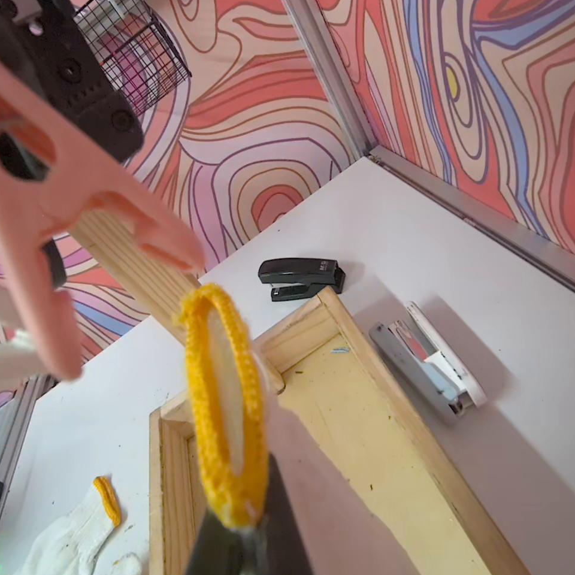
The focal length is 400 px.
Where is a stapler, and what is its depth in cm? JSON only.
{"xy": [309, 274], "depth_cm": 48.2}
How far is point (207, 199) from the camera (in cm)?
71.0
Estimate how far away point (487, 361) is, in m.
0.34
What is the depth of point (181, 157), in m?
0.67
